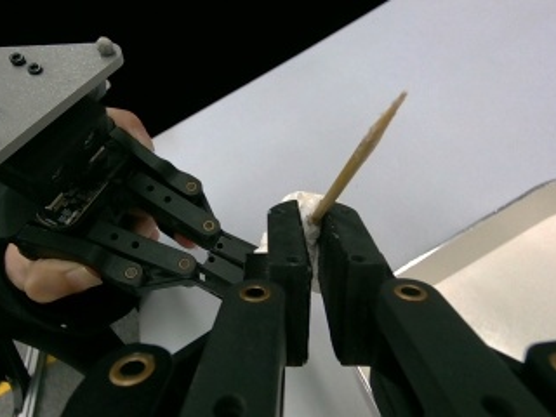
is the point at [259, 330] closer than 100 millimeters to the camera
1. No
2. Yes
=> 2
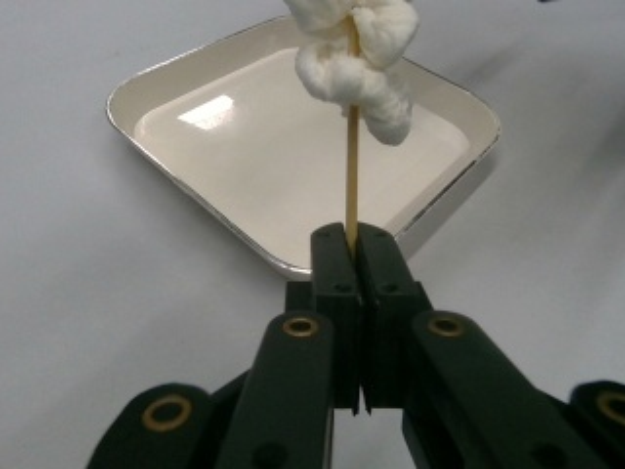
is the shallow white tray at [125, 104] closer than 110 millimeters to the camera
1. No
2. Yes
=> 1
